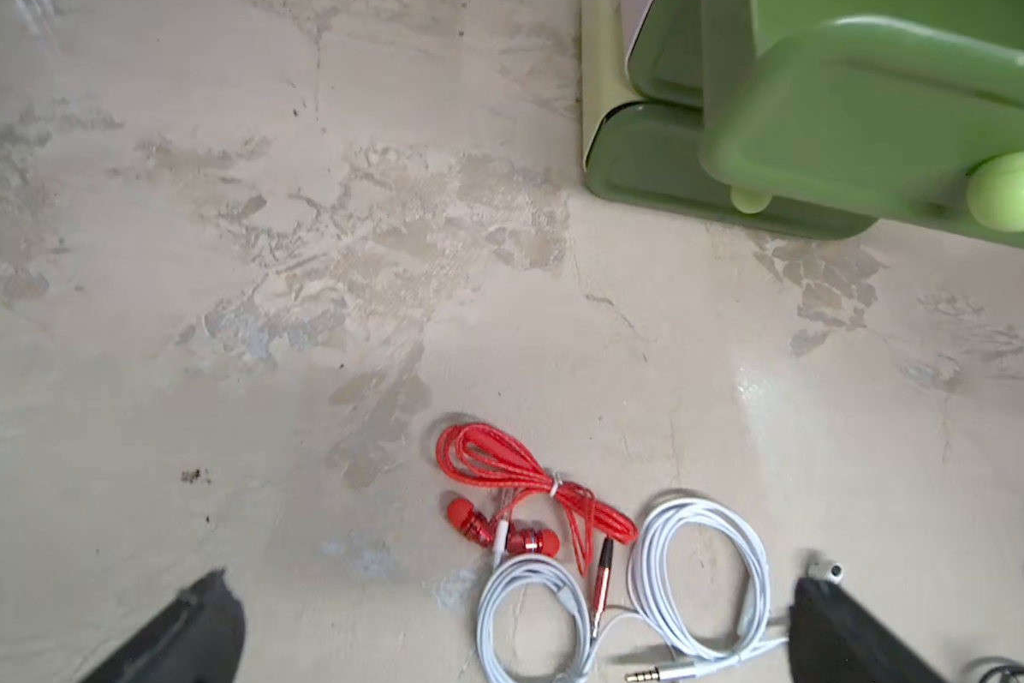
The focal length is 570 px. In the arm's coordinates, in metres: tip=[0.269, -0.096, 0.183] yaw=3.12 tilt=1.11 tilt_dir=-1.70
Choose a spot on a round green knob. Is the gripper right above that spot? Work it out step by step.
Round green knob: pixel (1017, 186)
Spot straight below the gripper: (429, 680)
Offset right in the picture ≈ 0.154 m
Offset up in the picture ≈ 0.110 m
Picture right, in the arm's axes = (cos(yaw), sin(yaw)) = (cos(3.12), sin(3.12)) = (-1.000, 0.022)
Picture up, in the arm's axes = (-sin(yaw), cos(yaw)) = (-0.022, -1.000)
Move = offset right · picture right + offset up · picture up = 0.154 · (-1.000, 0.022) + 0.110 · (-0.022, -1.000) = (-0.156, -0.107) m
New position = tip + move = (0.269, -0.096) + (-0.156, -0.107) = (0.113, -0.203) m
Length of the move = √((-0.156)² + (-0.107)²) = 0.189 m
Lined up (within 0.02 m)? 0.189 ≥ 0.02, so no
